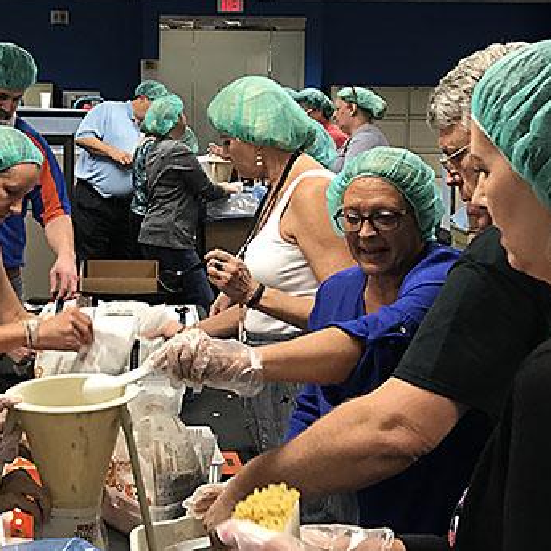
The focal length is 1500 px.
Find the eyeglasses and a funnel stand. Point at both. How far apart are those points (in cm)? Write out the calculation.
Eyeglasses: at (375, 219), depth ≈ 283.0 cm
Funnel stand: at (138, 482), depth ≈ 222.8 cm
Gap in the image plane ≈ 59.8 cm
Depth gap = 283.0 − 222.8 = 60.2 cm
Distance = √(gap in the image plane² + depth gap²) = √(59.8² + 60.2²) = 84.9 cm
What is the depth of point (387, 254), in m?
2.85
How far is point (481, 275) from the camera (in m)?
2.20
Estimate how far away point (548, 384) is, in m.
1.72
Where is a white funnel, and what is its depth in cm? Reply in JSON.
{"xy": [71, 448], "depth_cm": 219.1}
